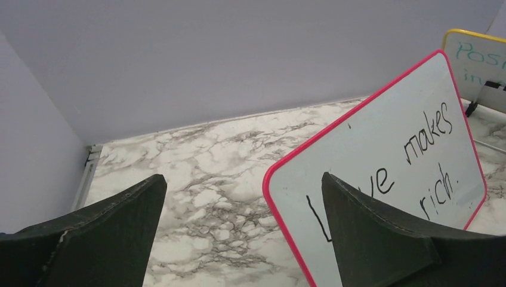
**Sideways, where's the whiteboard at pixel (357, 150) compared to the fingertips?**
Right: 13.6 cm.

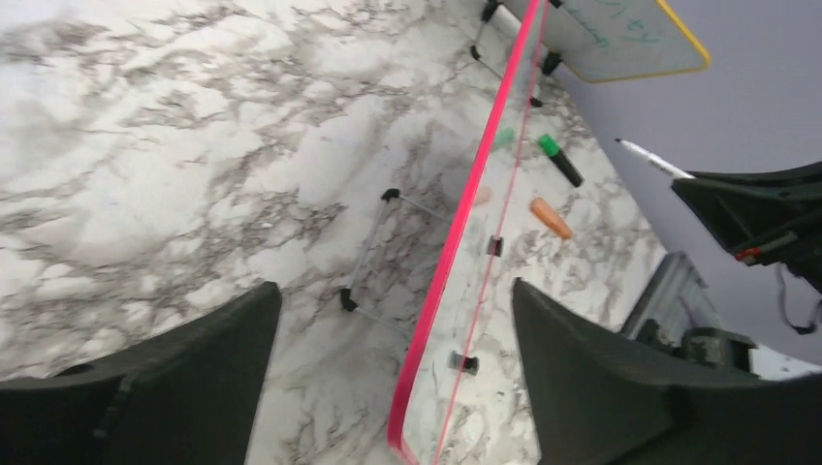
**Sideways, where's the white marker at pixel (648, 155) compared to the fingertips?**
Right: 23.7 cm.

